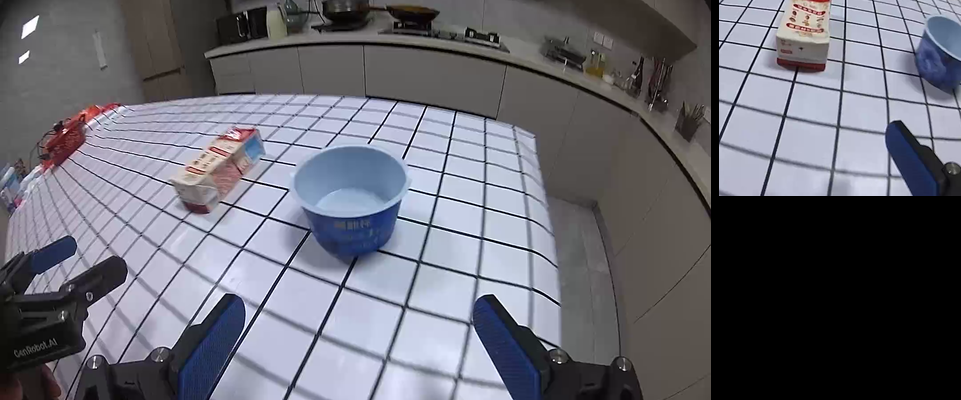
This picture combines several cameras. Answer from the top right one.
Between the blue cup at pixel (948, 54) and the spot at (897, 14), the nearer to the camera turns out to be the blue cup at pixel (948, 54).
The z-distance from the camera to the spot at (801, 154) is 16.3 cm.
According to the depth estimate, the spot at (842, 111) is 19.3 cm from the camera.
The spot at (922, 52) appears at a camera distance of 23.0 cm.
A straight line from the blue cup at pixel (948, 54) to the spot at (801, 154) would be 16.6 cm long.
